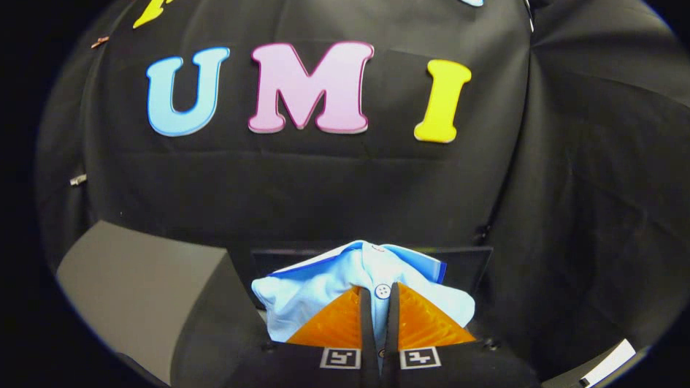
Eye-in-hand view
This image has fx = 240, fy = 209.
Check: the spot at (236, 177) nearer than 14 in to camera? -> No.
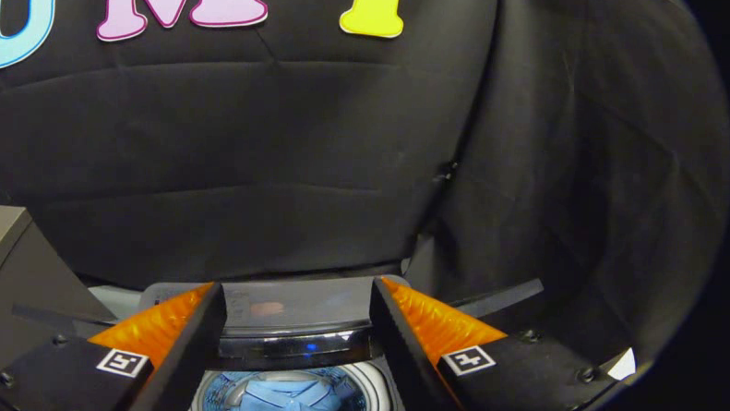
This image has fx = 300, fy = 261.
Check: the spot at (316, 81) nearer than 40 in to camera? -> Yes.
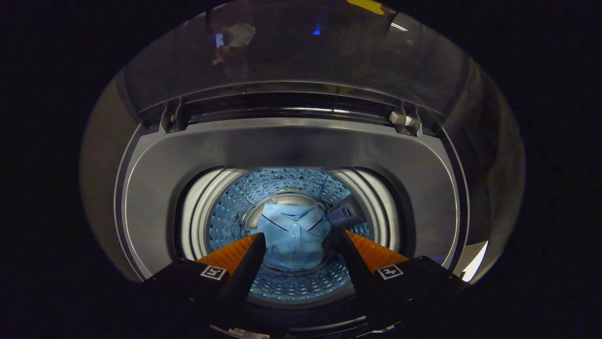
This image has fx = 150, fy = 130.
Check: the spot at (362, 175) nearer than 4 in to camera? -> No.
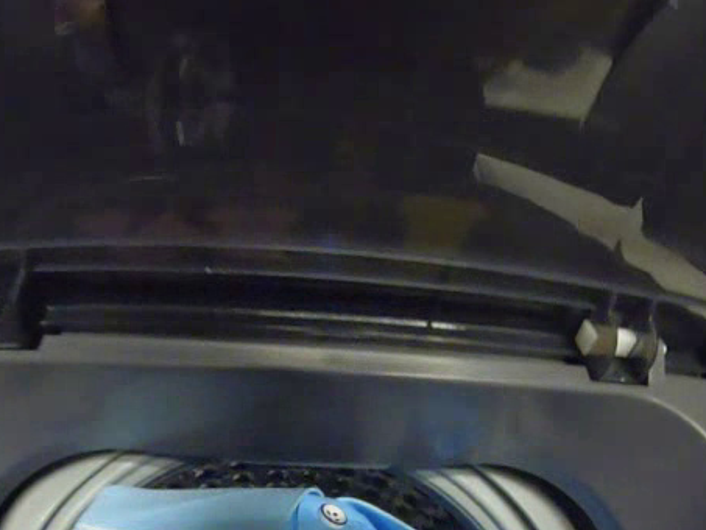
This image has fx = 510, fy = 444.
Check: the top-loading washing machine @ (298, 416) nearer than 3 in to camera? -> No.
